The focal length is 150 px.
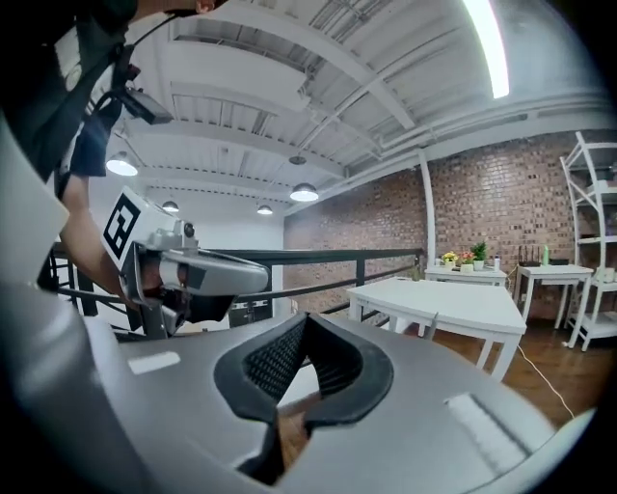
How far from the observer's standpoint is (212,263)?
11.0 centimetres

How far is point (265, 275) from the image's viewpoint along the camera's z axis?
0.426 feet

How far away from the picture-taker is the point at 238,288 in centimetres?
12.1

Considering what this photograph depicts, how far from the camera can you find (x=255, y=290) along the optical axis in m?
0.127

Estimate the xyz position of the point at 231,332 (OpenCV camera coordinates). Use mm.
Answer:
(-45, 51, 72)

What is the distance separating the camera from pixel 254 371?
0.196 feet

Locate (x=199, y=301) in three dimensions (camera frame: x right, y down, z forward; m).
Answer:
(-0.131, 0.068, 0.143)

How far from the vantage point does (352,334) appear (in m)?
0.076

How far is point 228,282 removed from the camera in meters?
0.117

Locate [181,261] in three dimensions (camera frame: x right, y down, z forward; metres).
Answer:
(-0.114, 0.016, 0.105)

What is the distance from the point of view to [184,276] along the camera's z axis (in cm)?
10.6

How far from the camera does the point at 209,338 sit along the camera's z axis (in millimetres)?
62

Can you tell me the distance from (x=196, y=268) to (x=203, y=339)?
2.70 inches

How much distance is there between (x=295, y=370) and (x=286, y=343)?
0.099 ft
